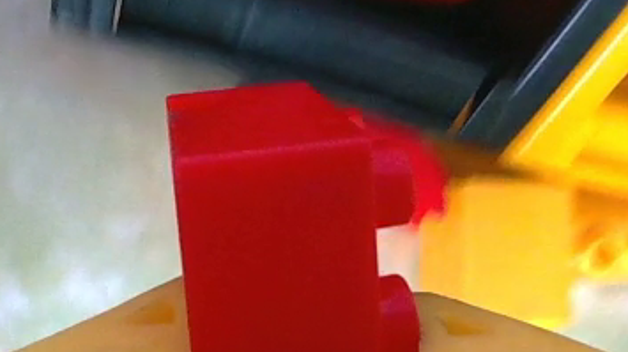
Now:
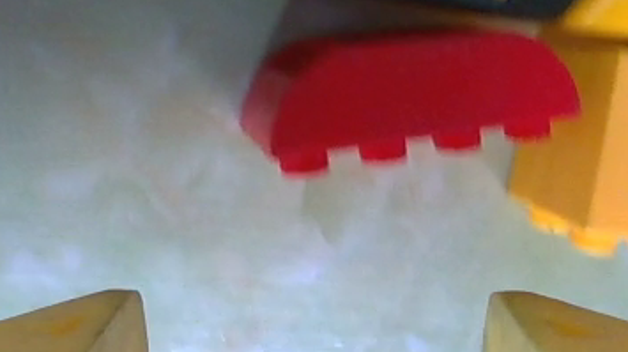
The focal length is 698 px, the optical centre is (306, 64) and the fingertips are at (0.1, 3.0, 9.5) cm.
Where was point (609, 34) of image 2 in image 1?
[529, 167]
